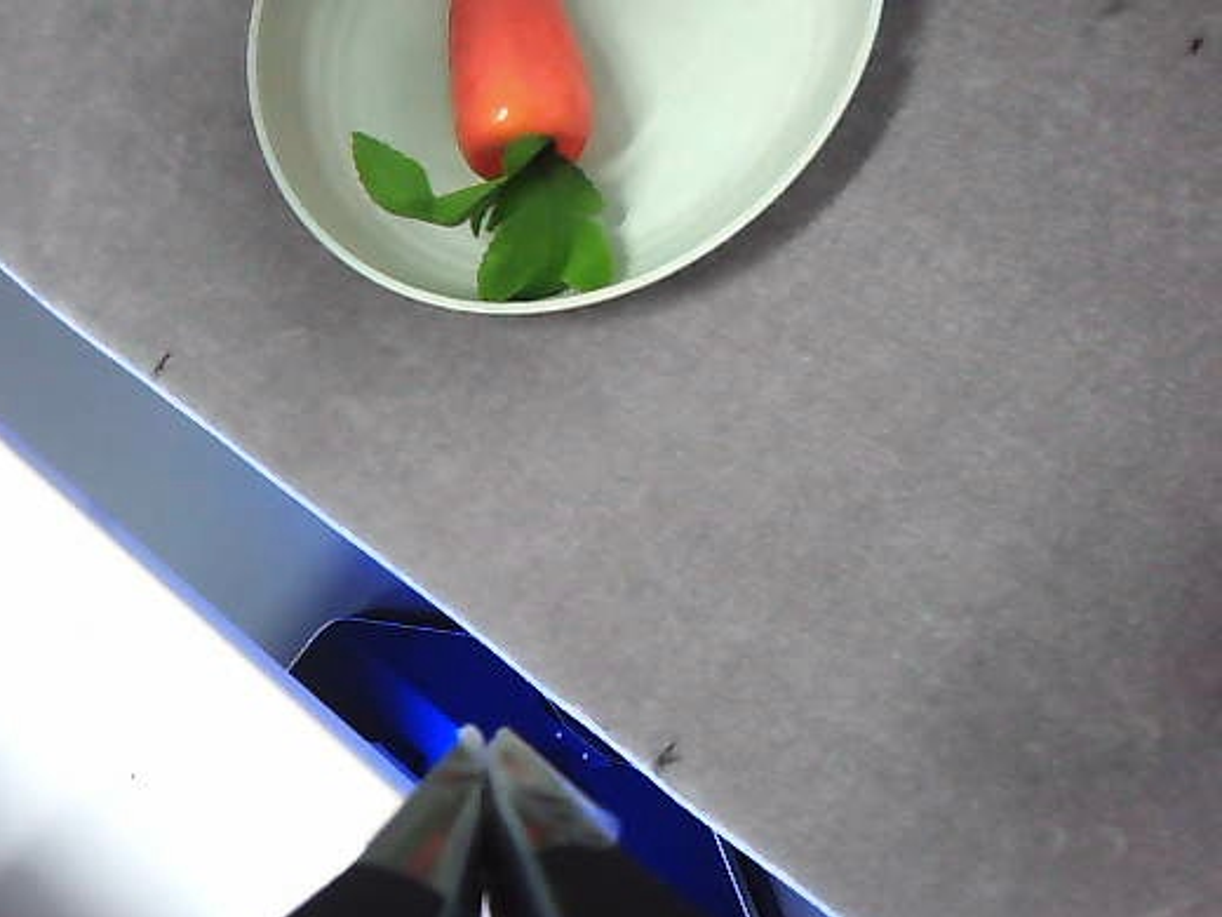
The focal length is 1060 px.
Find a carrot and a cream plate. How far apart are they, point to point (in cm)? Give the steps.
Carrot: at (513, 48), depth ≈ 31.2 cm
Cream plate: at (717, 92), depth ≈ 33.2 cm
Gap in the image plane ≈ 6.4 cm
Depth gap = 33.2 − 31.2 = 2.0 cm
Total distance = √(gap in the image plane² + depth gap²) = √(6.4² + 2.0²) = 6.7 cm
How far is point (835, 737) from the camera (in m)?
0.297
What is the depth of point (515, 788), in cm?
11.4
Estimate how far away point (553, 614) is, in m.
0.324
